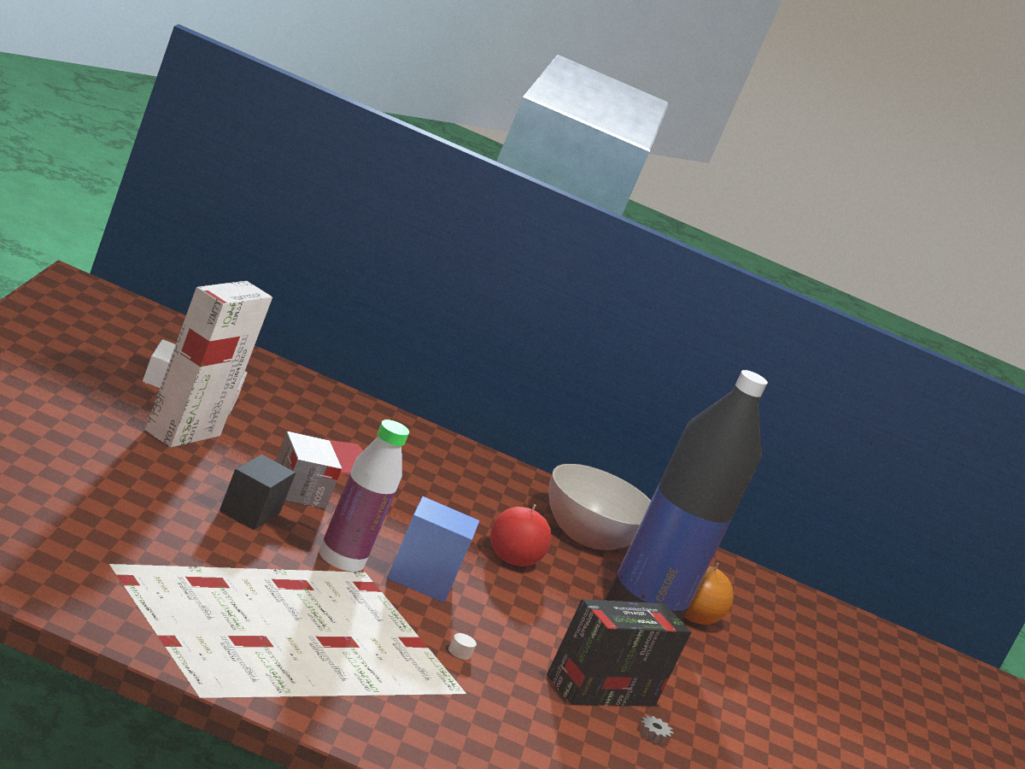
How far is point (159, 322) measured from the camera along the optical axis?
2470 mm

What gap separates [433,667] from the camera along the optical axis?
76.98 inches

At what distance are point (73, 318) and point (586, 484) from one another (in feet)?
2.118

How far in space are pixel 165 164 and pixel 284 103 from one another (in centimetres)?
19.0

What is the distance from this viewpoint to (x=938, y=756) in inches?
87.26

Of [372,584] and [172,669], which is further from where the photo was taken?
[372,584]

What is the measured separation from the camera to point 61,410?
214.6 cm

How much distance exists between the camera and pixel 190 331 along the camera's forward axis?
213.3cm

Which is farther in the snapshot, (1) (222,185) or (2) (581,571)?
(1) (222,185)

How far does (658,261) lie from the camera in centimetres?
264.7

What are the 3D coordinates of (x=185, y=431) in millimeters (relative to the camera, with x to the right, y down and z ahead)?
(-356, 52, 2176)

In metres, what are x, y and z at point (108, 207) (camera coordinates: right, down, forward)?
(-0.948, -0.415, 4.685)

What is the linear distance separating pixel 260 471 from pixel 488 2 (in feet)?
15.246

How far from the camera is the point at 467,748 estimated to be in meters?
1.845

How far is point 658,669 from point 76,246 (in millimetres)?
2663

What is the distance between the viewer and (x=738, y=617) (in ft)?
7.697

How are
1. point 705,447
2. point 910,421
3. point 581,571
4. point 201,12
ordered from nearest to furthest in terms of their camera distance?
point 705,447 < point 581,571 < point 910,421 < point 201,12
